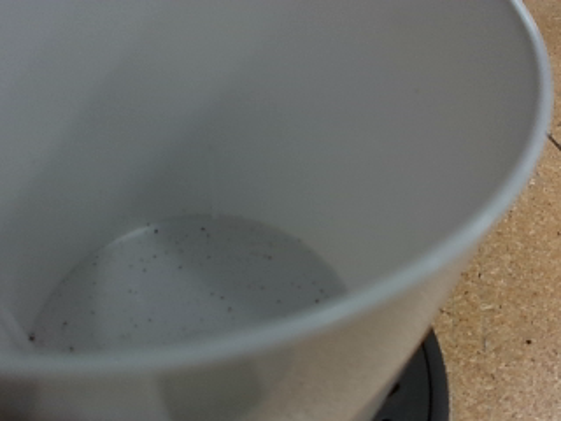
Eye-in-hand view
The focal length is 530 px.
### How much more remote from the camera is the surface at x=500, y=341 than the surface at x=432, y=369?
[A] 76 mm
[B] 45 mm
[C] 16 mm
[D] 27 mm
B

### Say the depth of the surface at x=505, y=300.
[A] 204 mm
[B] 448 mm
[C] 93 mm
A

### Compute the depth of the surface at x=451, y=330 in camera coordinates.
[A] 103 mm
[B] 192 mm
B

### From where this photo was taken, how far away is the surface at x=516, y=307?
[A] 283 mm
[B] 555 mm
[C] 396 mm
[D] 202 mm
D

### How far away does the surface at x=479, y=355 sit from the point where this was shot?
[A] 321 mm
[B] 186 mm
B

### Estimate depth: the surface at x=504, y=385.
[A] 179 mm
[B] 314 mm
[C] 549 mm
[D] 962 mm
A

